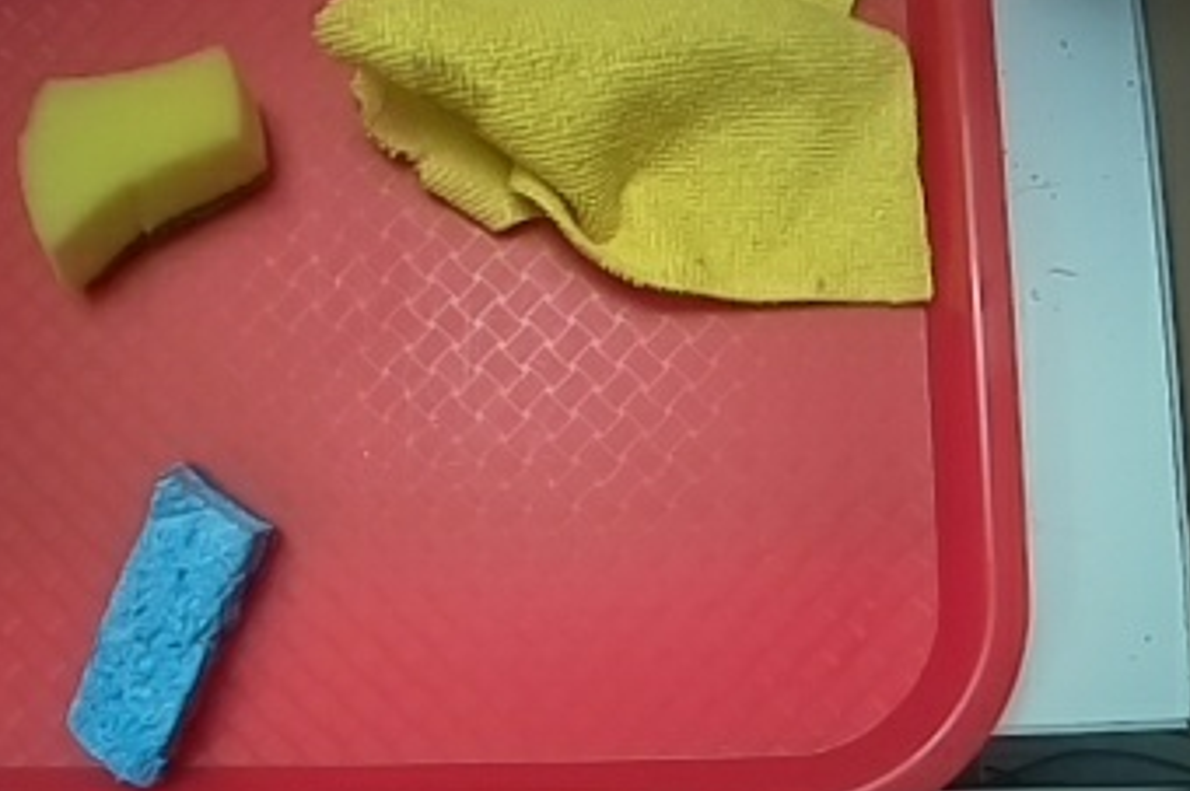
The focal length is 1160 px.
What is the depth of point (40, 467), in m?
0.292
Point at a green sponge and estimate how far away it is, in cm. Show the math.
Pixel: (141, 159)
Edges: (24, 208), (246, 88)
Size in the image = sqrt((246 - 24)^2 + (208 - 88)^2) = 252 px
Physical size: about 6.0 cm
Distance = focal length * physical size / size in the image = 1160 * 6.0 / 252 = 27.6 cm
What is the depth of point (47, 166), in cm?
26.6
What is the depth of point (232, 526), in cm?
27.0
